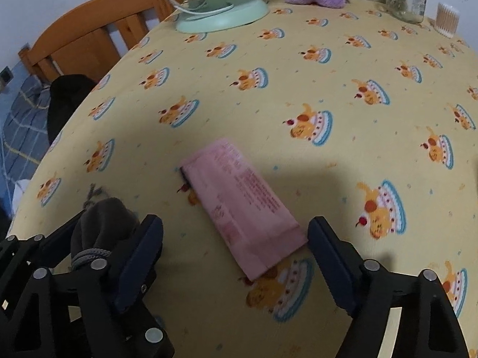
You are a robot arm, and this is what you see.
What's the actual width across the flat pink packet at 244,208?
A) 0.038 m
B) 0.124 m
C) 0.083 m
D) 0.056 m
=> A
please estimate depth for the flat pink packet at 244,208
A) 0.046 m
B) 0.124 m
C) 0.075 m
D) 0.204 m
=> B
